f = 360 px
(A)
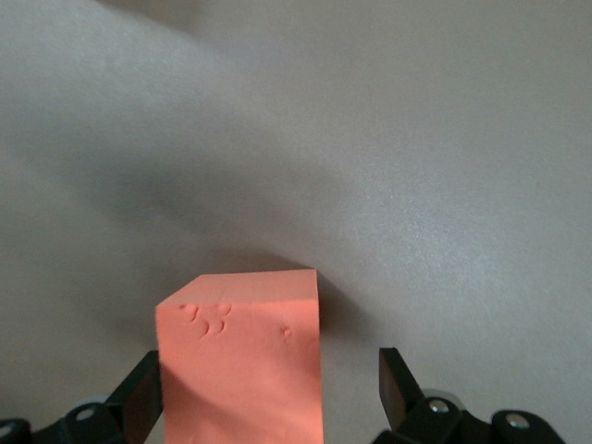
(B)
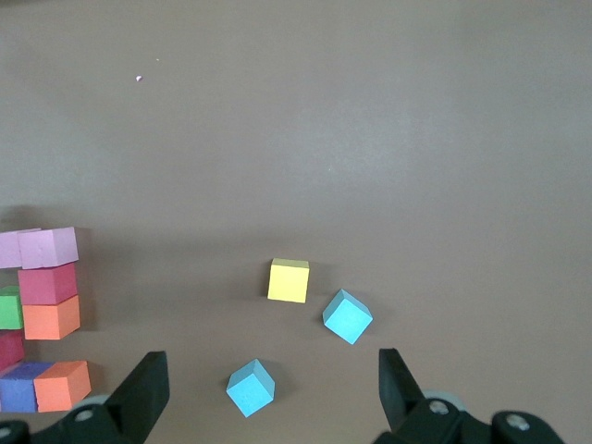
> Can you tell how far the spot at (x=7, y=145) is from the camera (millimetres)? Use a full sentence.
From the lens, the spot at (x=7, y=145) is about 633 mm away.
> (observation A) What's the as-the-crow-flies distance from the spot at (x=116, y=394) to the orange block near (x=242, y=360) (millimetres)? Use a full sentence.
The estimated distance from the orange block near (x=242, y=360) to the spot at (x=116, y=394) is 42 mm.
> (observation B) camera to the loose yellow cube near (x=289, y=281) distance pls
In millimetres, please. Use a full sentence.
The loose yellow cube near (x=289, y=281) has a depth from the camera of 593 mm.
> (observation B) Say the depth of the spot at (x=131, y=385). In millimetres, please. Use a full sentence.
The spot at (x=131, y=385) appears at a camera distance of 120 mm.
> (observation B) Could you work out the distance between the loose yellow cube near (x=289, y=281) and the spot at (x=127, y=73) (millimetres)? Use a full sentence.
Measured point to point, the loose yellow cube near (x=289, y=281) and the spot at (x=127, y=73) are 454 mm apart.
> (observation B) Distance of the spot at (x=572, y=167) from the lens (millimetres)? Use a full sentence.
The spot at (x=572, y=167) appears at a camera distance of 630 mm.
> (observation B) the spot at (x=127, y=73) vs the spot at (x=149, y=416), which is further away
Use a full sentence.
In terms of distance to the camera, between the spot at (x=127, y=73) and the spot at (x=149, y=416) the larger belongs to the spot at (x=127, y=73).
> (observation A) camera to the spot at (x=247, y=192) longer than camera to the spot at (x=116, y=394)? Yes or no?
yes
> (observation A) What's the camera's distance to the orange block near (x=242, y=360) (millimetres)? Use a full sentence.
The estimated depth of the orange block near (x=242, y=360) from the camera is 129 mm.
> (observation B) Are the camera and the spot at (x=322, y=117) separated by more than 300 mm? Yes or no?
yes
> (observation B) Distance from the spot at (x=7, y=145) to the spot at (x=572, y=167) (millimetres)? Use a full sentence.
Going straight from the spot at (x=572, y=167) to the spot at (x=7, y=145) covers 1007 mm.
